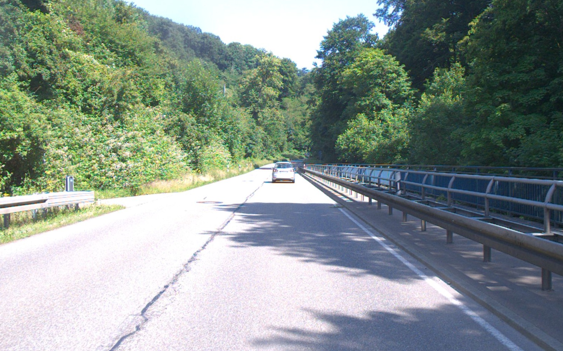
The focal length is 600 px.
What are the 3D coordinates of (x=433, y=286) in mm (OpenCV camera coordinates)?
(1647, 1152, 6576)

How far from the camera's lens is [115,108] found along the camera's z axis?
107ft

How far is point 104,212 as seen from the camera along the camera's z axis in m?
16.6

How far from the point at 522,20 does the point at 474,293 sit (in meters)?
35.4

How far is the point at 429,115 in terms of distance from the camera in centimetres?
4419

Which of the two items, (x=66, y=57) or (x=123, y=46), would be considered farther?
(x=123, y=46)

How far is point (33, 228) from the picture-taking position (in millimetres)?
12448

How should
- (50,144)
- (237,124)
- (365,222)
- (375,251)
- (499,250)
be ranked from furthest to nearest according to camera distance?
(237,124) → (50,144) → (365,222) → (375,251) → (499,250)

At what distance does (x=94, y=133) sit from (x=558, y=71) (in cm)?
2799

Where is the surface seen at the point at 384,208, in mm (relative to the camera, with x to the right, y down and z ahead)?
(2852, 878, 16671)

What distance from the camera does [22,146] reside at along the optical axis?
21288 mm

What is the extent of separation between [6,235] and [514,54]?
1297 inches

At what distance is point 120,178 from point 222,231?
696 inches

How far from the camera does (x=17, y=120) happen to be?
2054 cm

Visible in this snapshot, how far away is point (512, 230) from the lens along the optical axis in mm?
7177

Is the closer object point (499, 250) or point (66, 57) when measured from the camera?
point (499, 250)

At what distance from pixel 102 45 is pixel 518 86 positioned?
27403 millimetres

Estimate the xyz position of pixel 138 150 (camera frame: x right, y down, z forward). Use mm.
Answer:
(-7441, -1255, 31558)

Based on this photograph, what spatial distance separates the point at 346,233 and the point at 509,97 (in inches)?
1196

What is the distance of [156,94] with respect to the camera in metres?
45.5

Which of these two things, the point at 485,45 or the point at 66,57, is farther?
the point at 485,45

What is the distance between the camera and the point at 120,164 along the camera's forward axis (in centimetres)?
2838

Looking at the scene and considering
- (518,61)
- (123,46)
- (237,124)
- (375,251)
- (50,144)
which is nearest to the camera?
(375,251)
